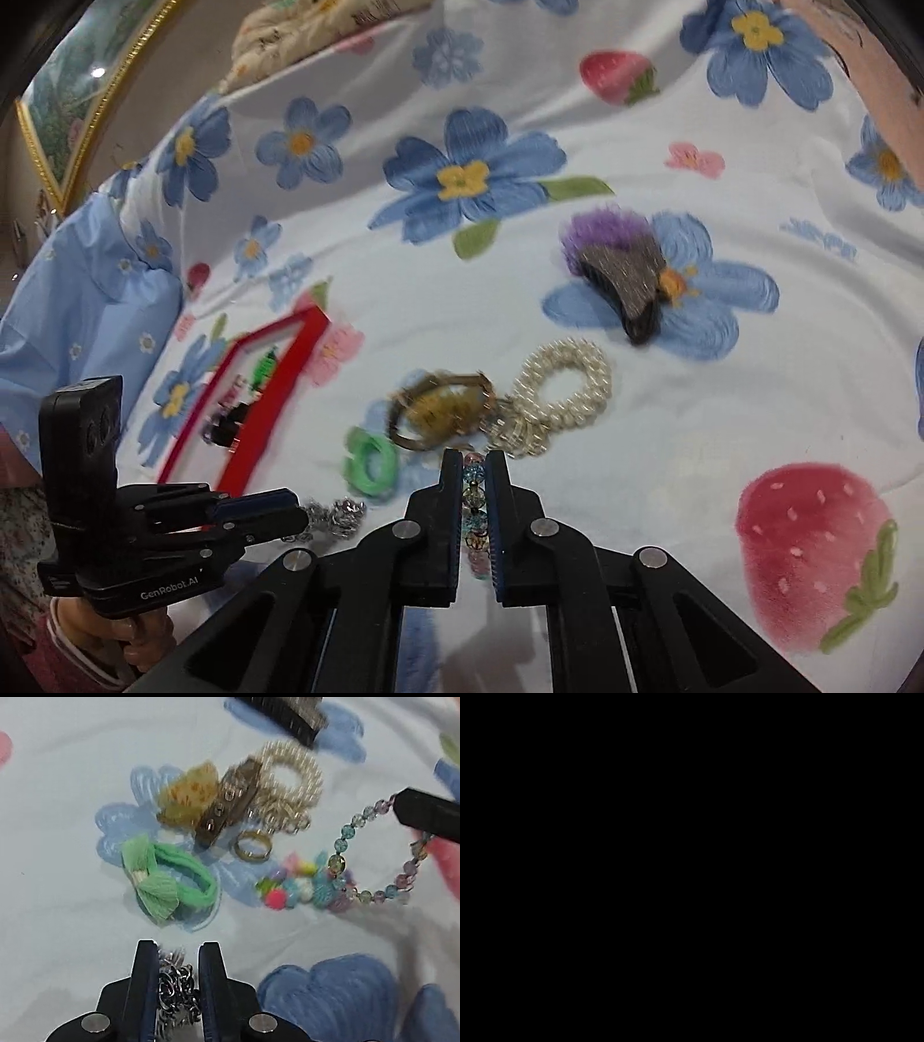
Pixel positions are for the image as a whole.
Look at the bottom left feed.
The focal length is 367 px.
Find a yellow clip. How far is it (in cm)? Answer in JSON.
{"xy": [187, 795], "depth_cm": 20.5}
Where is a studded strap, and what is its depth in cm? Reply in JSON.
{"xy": [230, 807], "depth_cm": 18.6}
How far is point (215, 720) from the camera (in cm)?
27.5
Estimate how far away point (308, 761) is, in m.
0.27
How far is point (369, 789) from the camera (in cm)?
28.7
